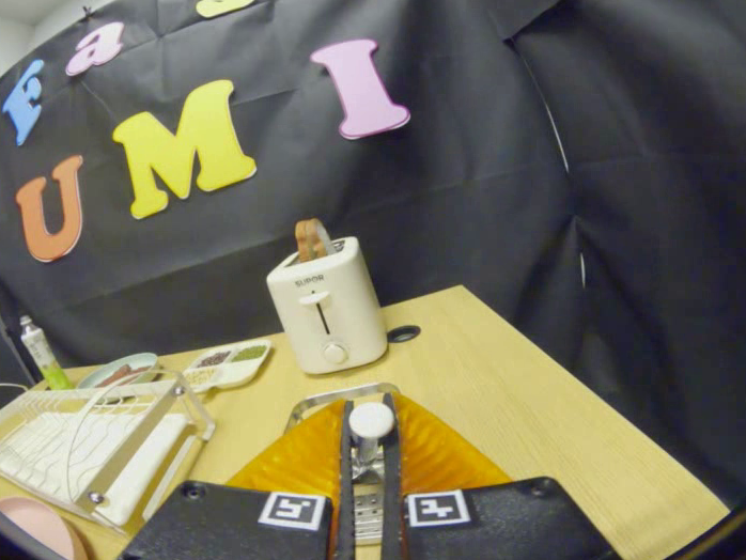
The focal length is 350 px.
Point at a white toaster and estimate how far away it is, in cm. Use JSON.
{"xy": [324, 297], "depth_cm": 39.1}
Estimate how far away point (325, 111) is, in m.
0.690
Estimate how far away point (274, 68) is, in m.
0.667
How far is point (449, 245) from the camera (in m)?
0.748
